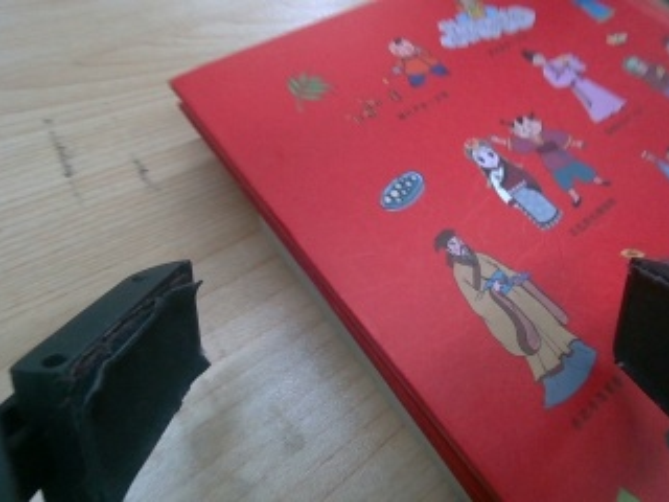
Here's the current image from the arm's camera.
**Work out how far the blue-and-white title block located at [486, 24] is from point [197, 93]. (Unit: meters)**
0.105

**Where along the depth axis is the blue-and-white title block located at [486, 24], counting from the camera (meters)?**
0.160

**distance from camera to point [448, 88] (meters)?**
0.138

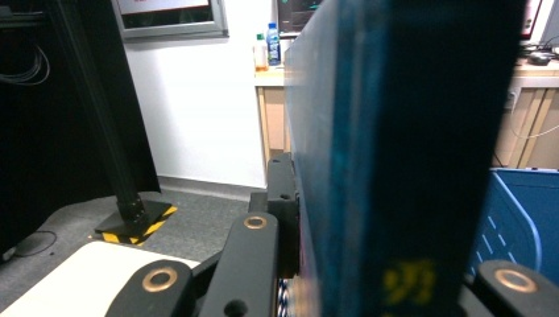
**Work out how far the rack located at [514, 218] is from point [25, 246]. (Unit: meters)**
1.984

**Where along the depth axis is the rack located at [514, 218], counting from the camera (meters)?**
0.183

**distance from camera to point [508, 160] (meters)?**
1.254

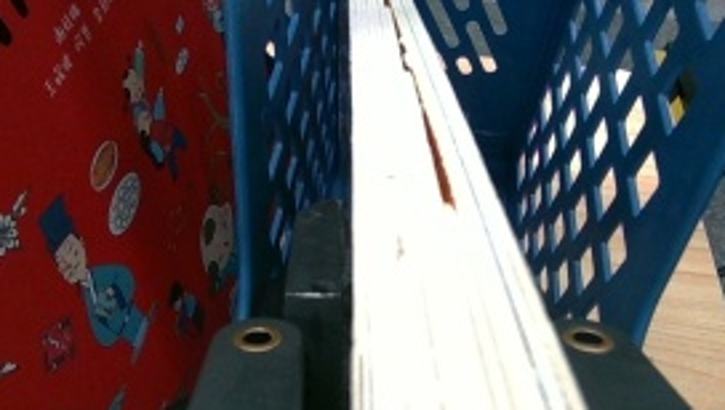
**Work out how far the red picture book located at [1, 158] is from point [566, 126]. (Unit: meters)**
0.162

**Where along the depth axis is point [443, 387], counting from the camera (meters)?**
0.063

**distance from camera to the red picture book located at [1, 158] (meters)?**
0.097

